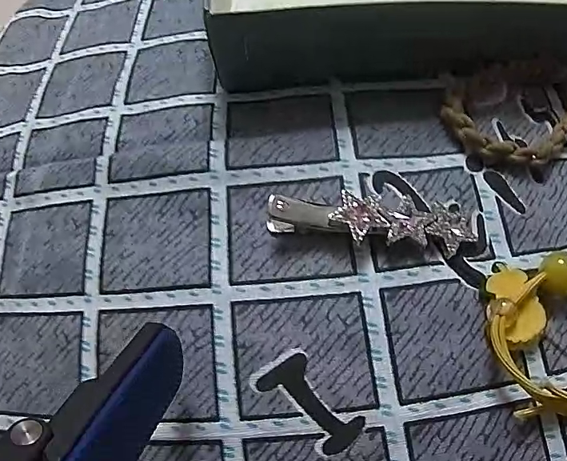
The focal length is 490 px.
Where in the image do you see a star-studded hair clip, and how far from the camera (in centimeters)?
[372,222], 14.2 centimeters

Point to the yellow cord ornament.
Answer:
(533, 307)

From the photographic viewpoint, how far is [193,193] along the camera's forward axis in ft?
0.526

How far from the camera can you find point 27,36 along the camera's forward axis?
21.4 cm

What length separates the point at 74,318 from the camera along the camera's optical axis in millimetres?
144

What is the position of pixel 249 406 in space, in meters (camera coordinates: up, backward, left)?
(-0.047, -0.127, 0.010)

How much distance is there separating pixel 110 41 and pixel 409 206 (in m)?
0.153

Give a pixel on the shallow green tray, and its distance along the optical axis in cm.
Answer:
[493,46], 16.1 cm

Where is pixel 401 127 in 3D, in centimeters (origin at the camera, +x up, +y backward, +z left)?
(3.5, -16.4, -4.0)

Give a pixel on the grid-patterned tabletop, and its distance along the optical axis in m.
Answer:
(140, 150), 0.171 m

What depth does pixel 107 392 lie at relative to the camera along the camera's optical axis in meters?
0.088

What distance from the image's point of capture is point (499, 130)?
160 millimetres

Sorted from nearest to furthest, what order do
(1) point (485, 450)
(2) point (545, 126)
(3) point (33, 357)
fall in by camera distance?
(1) point (485, 450)
(3) point (33, 357)
(2) point (545, 126)

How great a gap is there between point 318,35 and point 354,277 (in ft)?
0.265

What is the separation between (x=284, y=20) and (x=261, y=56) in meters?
0.018

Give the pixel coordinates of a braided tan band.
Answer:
(513, 118)

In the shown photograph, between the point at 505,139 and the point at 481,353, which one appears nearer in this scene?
the point at 481,353

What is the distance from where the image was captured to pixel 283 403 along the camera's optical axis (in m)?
0.127

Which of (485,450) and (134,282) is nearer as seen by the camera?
(485,450)

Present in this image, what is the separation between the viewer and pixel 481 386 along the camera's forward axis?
122 mm

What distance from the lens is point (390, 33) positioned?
0.514 ft

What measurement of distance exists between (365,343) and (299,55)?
99 mm
